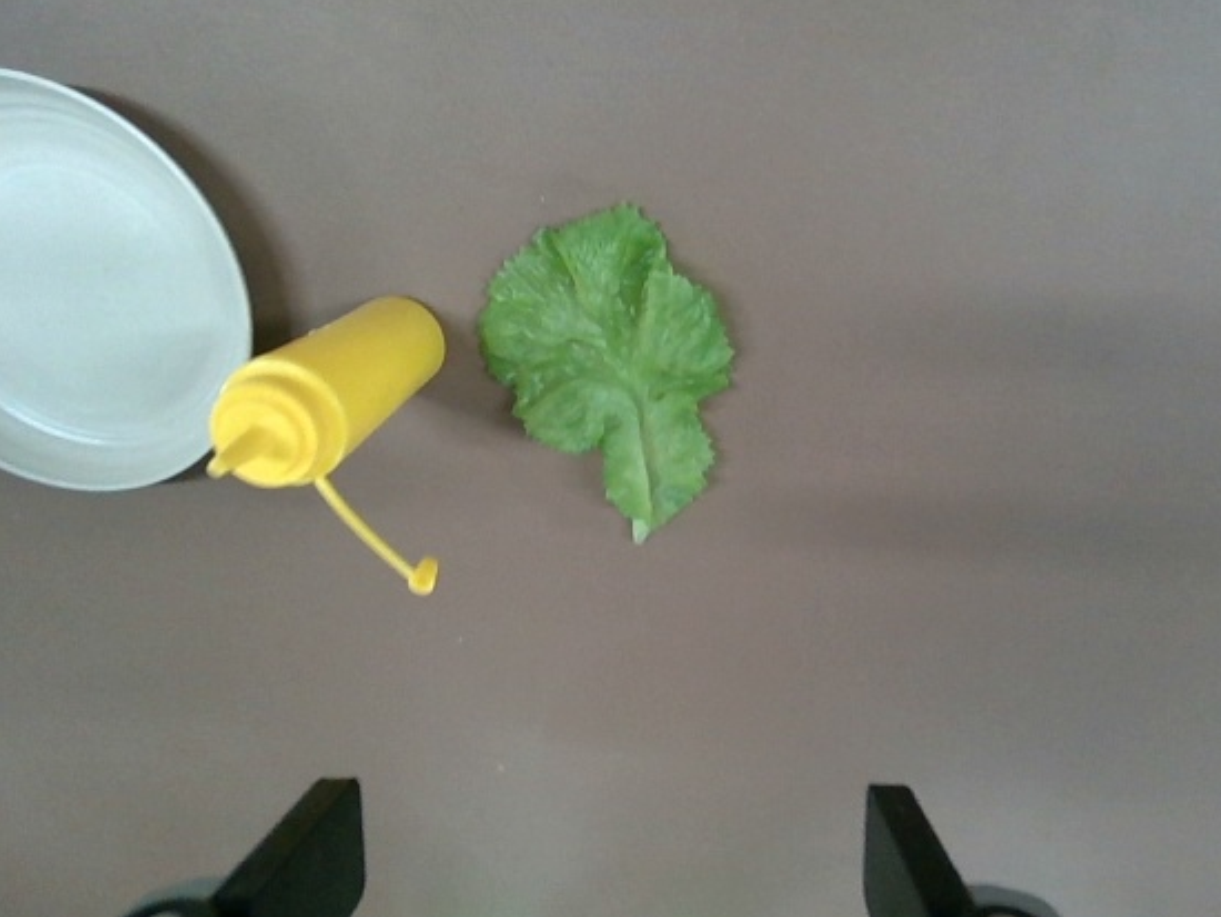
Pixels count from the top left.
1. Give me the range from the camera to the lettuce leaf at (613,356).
Approximately 16.4 in.
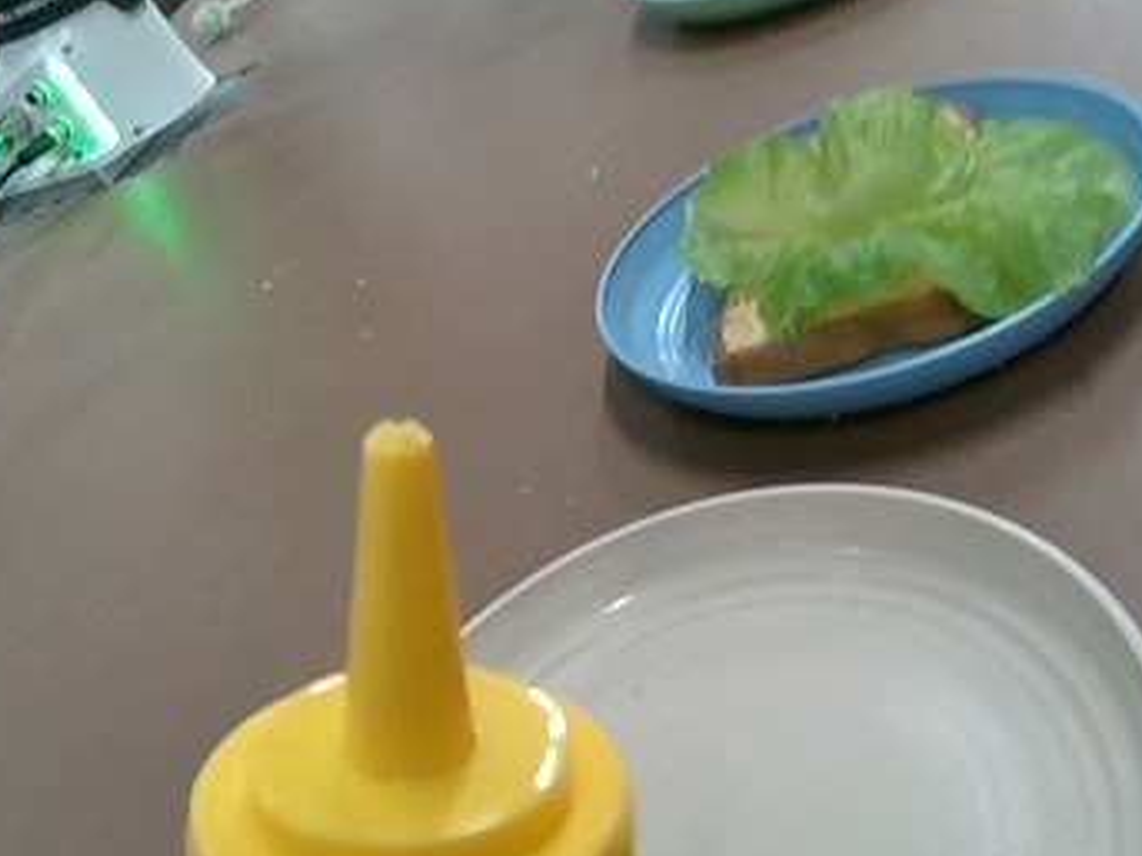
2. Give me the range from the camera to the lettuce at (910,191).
Approximately 16.9 in.
